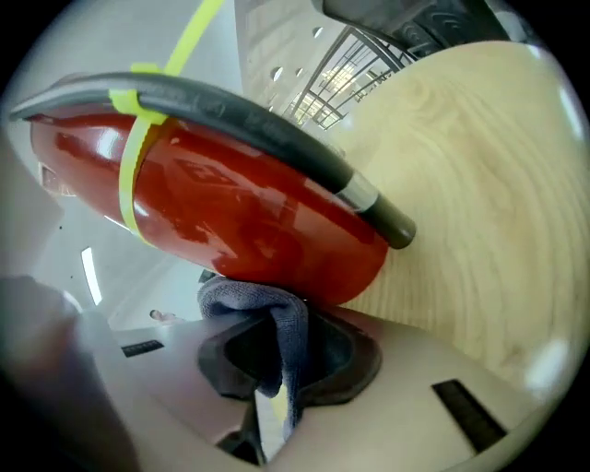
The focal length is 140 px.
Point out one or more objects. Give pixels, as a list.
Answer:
- yellow tie [136, 138]
- black hose [258, 124]
- fire extinguisher [221, 213]

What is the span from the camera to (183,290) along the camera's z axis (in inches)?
134.26
